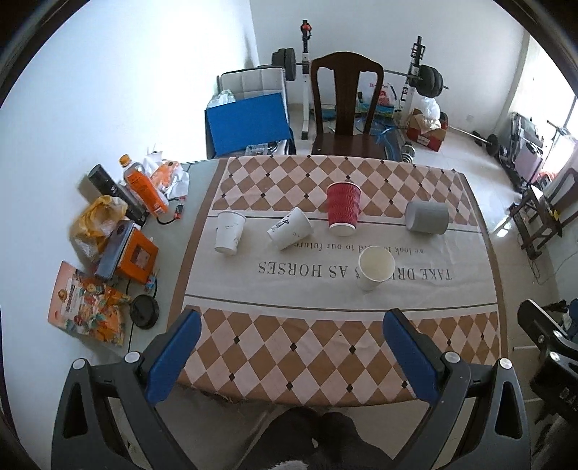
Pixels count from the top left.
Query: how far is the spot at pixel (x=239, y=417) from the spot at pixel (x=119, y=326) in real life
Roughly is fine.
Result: 0.53 m.
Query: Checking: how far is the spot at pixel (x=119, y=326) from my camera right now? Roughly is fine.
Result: 0.43 m.
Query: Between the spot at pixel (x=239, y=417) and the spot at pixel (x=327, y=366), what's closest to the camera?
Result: The spot at pixel (x=327, y=366).
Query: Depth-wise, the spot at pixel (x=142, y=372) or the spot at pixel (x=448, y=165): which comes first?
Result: The spot at pixel (x=142, y=372).
